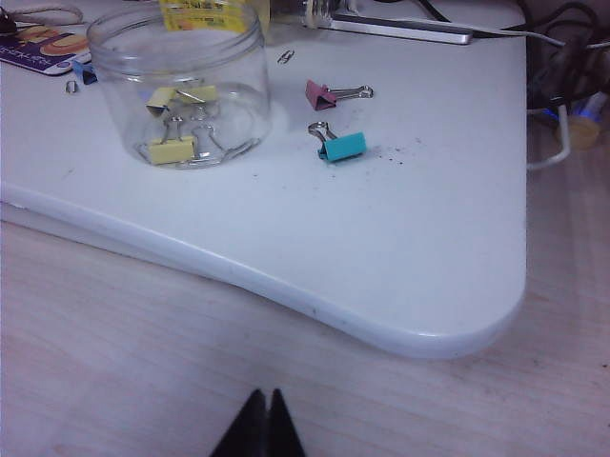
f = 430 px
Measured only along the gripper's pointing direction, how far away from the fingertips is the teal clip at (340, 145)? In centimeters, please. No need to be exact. 18 centimeters
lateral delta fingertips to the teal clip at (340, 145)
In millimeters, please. Right: 23 millimeters
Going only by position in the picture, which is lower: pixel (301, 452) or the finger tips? Pixel (301, 452)
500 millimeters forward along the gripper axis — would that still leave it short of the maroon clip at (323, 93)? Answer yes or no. No
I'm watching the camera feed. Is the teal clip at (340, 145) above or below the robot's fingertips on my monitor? Above
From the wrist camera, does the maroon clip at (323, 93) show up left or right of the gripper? Right
